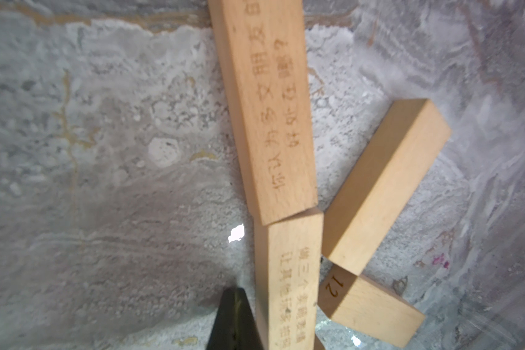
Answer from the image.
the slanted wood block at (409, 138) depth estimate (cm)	8.6
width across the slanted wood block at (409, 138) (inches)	1.1
